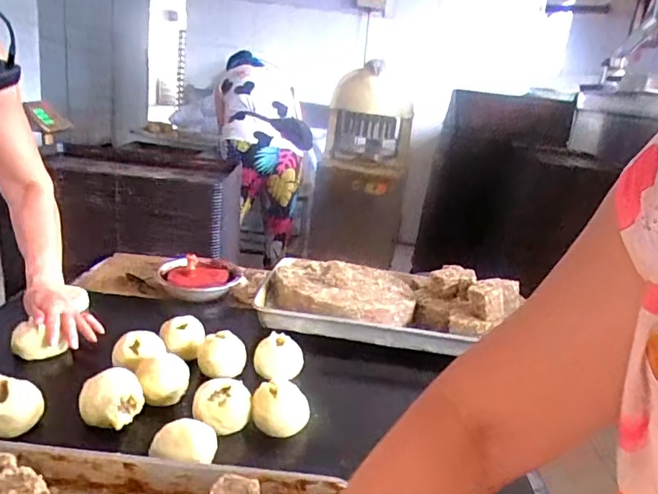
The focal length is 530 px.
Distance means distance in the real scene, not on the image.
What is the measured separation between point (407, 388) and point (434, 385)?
2.303 feet

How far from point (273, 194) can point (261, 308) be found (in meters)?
1.744

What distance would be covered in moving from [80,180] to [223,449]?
0.869 m

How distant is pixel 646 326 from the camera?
0.833 ft

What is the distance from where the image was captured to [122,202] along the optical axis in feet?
4.398

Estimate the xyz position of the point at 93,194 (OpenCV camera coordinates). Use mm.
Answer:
(-585, -131, 1306)

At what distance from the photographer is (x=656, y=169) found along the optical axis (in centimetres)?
25.2

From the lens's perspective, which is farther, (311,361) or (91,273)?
(91,273)

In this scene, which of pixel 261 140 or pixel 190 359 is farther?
pixel 261 140

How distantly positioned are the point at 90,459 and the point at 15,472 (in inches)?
2.97

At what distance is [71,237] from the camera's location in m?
1.322

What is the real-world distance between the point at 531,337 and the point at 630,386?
2.48 inches

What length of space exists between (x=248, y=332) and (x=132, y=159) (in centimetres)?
83.7

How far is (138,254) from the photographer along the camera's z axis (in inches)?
55.03

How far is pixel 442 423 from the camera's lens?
345 mm

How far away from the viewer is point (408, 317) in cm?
109.0

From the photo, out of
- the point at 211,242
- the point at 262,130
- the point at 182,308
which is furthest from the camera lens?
the point at 262,130

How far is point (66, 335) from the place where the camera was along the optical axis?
0.848m

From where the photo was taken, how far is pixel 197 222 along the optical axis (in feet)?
4.727

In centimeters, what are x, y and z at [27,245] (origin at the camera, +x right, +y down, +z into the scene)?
(-53.4, -0.2, 93.4)

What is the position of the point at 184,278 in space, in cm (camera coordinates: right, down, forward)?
(-31.0, 6.9, 113.3)

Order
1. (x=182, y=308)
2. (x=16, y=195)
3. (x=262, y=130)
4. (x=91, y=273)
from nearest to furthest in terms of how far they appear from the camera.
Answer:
1. (x=16, y=195)
2. (x=182, y=308)
3. (x=91, y=273)
4. (x=262, y=130)

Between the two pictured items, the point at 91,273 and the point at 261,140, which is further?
the point at 261,140
